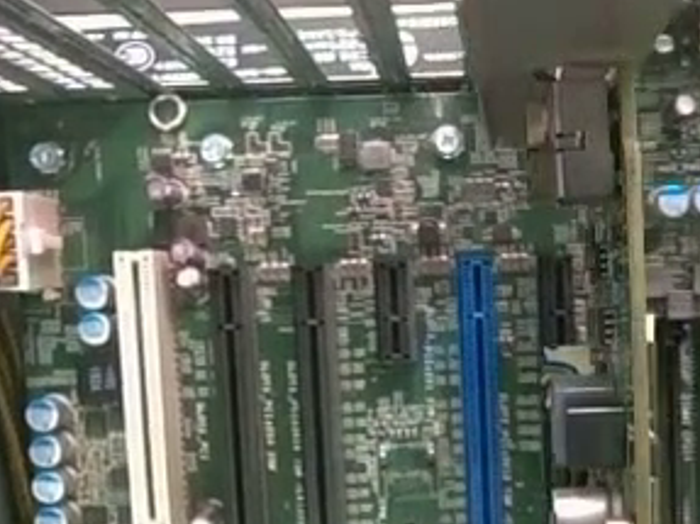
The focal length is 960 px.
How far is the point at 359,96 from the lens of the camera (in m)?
0.251

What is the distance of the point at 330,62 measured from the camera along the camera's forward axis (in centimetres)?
22.5

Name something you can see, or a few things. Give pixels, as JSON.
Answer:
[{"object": "gpu", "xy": [632, 495]}]

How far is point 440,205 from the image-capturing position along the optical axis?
9.76 inches

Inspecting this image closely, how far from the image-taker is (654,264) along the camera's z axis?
0.785 feet

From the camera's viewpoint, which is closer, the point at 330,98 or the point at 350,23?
the point at 350,23

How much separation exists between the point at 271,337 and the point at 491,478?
6.7 centimetres

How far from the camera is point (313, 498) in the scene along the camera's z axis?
247 mm

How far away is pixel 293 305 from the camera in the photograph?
24.5 centimetres

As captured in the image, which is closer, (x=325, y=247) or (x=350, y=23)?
(x=350, y=23)

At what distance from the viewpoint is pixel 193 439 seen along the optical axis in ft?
0.830

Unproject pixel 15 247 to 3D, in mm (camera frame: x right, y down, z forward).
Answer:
(-75, -3, 236)

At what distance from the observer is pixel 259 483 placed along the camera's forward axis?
0.249 metres

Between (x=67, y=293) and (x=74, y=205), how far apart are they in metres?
0.022

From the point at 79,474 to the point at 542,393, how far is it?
12.0 cm

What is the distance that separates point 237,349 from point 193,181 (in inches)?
1.76

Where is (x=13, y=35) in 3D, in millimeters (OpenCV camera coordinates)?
(-62, -42, 197)
